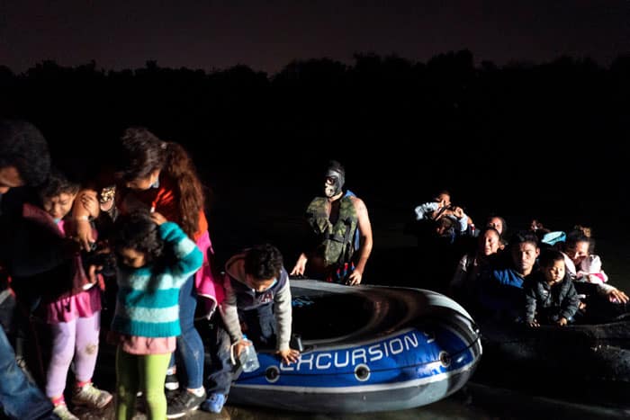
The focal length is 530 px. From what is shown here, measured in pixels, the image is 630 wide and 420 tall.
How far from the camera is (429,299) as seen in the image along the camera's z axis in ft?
13.4

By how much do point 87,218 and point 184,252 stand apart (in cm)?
94

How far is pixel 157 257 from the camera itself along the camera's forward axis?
8.50 feet

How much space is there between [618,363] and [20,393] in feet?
13.1

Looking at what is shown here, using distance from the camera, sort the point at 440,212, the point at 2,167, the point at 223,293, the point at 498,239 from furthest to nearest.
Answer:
1. the point at 440,212
2. the point at 498,239
3. the point at 223,293
4. the point at 2,167

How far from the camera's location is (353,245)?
4508 millimetres

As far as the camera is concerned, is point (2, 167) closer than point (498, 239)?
Yes

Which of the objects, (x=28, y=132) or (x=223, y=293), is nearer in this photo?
(x=28, y=132)

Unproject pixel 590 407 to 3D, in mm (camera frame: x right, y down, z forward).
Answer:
(2077, 1491, 3996)

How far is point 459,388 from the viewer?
3873 millimetres

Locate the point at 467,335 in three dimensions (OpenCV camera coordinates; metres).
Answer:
(1.10, 0.90, 3.83)

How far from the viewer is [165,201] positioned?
2.95m

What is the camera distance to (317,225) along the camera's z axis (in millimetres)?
4363

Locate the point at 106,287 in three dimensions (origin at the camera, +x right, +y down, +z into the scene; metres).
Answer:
(-1.41, 0.52, 3.59)

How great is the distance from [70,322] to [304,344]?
4.67 feet

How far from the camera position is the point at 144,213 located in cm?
262

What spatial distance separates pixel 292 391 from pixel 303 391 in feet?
0.23

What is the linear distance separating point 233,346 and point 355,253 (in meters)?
1.72

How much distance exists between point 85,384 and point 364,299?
6.88 feet

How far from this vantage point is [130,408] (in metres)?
2.78

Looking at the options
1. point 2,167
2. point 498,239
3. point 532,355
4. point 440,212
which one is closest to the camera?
point 2,167

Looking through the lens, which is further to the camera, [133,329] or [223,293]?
[223,293]

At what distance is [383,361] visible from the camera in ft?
11.3
